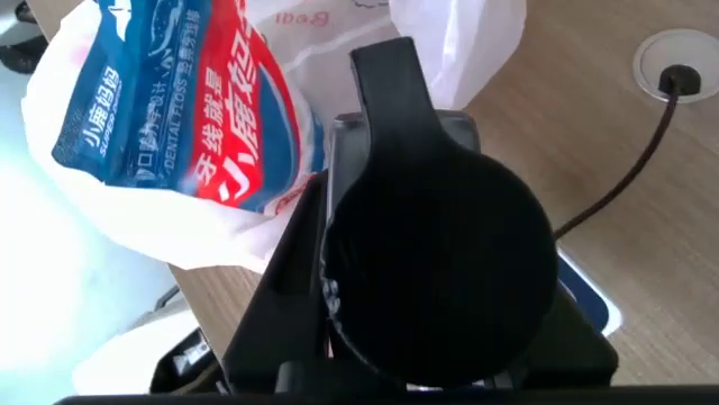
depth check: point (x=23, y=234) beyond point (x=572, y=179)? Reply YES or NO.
YES
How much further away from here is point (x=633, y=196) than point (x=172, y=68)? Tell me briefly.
0.072 metres.
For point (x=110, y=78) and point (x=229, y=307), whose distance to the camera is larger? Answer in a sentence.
Point (x=229, y=307) is deeper.
